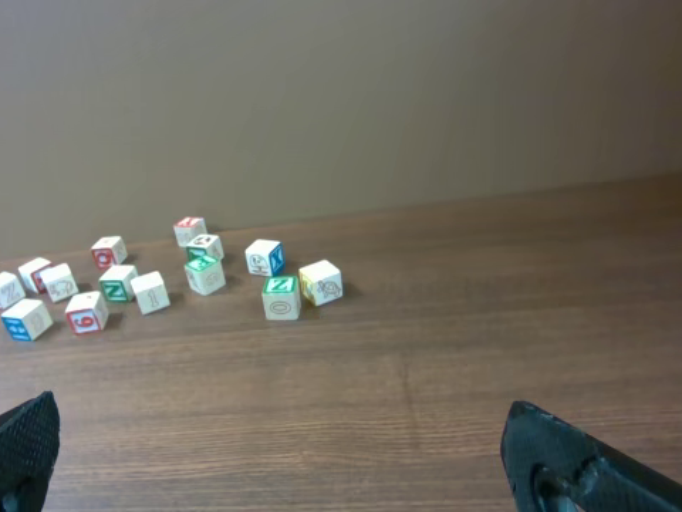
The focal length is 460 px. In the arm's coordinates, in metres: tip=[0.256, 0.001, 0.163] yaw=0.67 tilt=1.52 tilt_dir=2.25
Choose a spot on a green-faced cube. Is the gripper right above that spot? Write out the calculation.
Green-faced cube: pixel (280, 286)
Spot straight below the gripper: below the picture
Gap right in the picture ≈ -0.023 m
Gap up in the picture ≈ 0.300 m
Picture right, in the arm's axes = (cos(yaw), sin(yaw)) = (cos(0.67), sin(0.67)) = (0.784, 0.621)
Picture up, in the arm's axes = (-sin(yaw), cos(yaw)) = (-0.621, 0.784)
Move = gap right × picture right + gap up × picture up = -0.023 × (0.784, 0.621) + 0.300 × (-0.621, 0.784) = (-0.204, 0.221) m
Target = tip + move = (0.256, 0.001) + (-0.204, 0.221) = (0.052, 0.222) m
Distance to move = √((-0.204)² + 0.221²) = 0.301 m
Lined up (within 0.02 m)? 0.301 ≥ 0.02, so no
